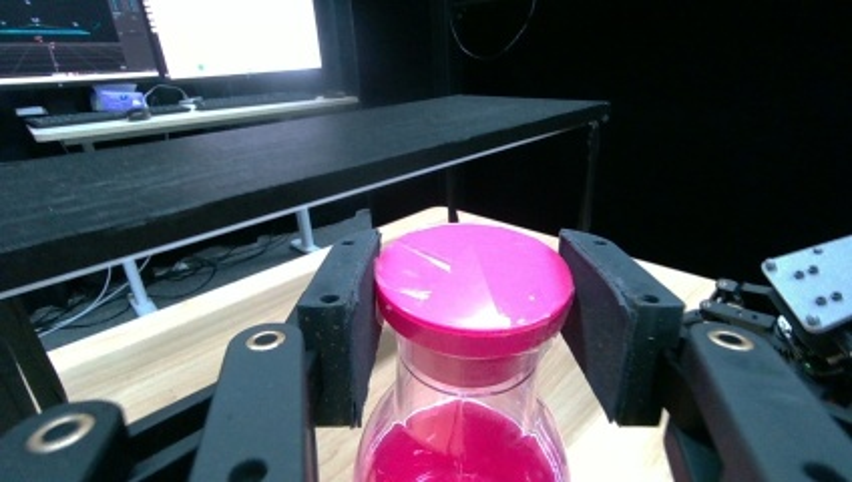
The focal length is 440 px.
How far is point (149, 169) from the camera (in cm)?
25.2
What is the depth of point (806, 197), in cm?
100.9
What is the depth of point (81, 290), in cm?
183.3
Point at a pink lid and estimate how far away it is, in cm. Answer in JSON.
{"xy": [475, 284], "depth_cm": 8.4}
